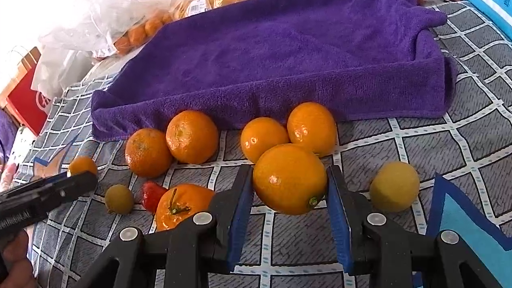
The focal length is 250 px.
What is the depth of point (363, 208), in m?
0.084
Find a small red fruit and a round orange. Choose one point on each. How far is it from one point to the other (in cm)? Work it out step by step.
Small red fruit: at (151, 191), depth ≈ 14.1 cm
Round orange: at (290, 179), depth ≈ 10.2 cm
Difference across the image ≈ 9.5 cm
Depth difference = 14.1 − 10.2 = 3.9 cm
Straight-line distance = √(difference across the image² + depth difference²) = √(9.5² + 3.9²) = 10.3 cm
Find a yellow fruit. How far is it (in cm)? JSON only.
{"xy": [396, 184], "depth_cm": 11.2}
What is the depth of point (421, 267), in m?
0.061
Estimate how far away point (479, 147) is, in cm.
12.3
